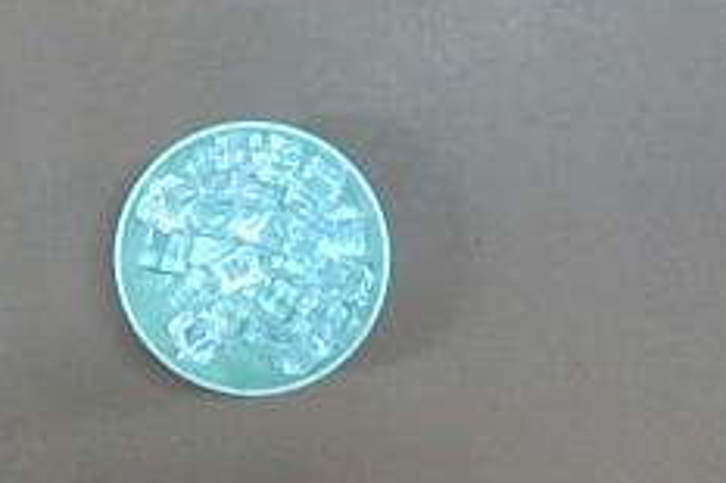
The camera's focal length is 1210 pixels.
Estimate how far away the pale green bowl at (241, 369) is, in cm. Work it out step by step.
Physical size ≈ 13.5 cm
Opposite edges: (113, 258), (387, 258)
Apparent size = 387 − 113 = 274 px
Distance from the camera = focal length × physical size ÷ apparent size = 1210 × 13.5 ÷ 274 = 59.6 cm
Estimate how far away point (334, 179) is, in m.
0.605
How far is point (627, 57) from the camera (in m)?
0.637
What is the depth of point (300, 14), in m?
0.633
